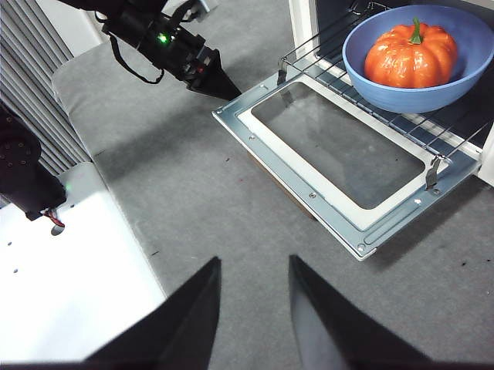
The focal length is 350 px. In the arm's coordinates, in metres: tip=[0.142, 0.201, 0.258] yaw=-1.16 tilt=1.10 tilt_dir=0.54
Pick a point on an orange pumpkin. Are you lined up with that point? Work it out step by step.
Orange pumpkin: pixel (410, 55)
Spot straight below the gripper: below the image
Offset right in the image: about 0.126 m
Offset up in the image: about 0.244 m
Image right, in the arm's axes = (cos(yaw), sin(yaw)) = (cos(-1.16), sin(-1.16)) = (0.399, -0.917)
Image up, in the arm's axes = (-sin(yaw), cos(yaw)) = (0.917, 0.399)
Move = offset right * image right + offset up * image up = 0.126 * (0.399, -0.917) + 0.244 * (0.917, 0.399) = (0.274, -0.018) m
New position = tip + move = (0.142, 0.201) + (0.274, -0.018) = (0.416, 0.183) m
Length of the move = sqrt(0.274^2 + (-0.018)^2) = 0.275 m
Lined up (within 0.02 m)? 0.275 >= 0.02, so no
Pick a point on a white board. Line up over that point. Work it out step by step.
White board: pixel (69, 284)
Spot straight below the gripper: below the image
Offset right in the image: about -0.279 m
Offset up in the image: about 0.121 m
Image right, in the arm's axes = (cos(yaw), sin(yaw)) = (cos(-1.16), sin(-1.16)) = (0.399, -0.917)
Image up, in the arm's axes = (-sin(yaw), cos(yaw)) = (0.917, 0.399)
Move = offset right * image right + offset up * image up = -0.279 * (0.399, -0.917) + 0.121 * (0.917, 0.399) = (0.000, 0.304) m
New position = tip + move = (0.142, 0.201) + (0.000, 0.304) = (0.142, 0.505) m
Length of the move = sqrt(0.000^2 + 0.304^2) = 0.304 m
Lined up before the move (within 0.02 m)? 0.304 >= 0.02, so no
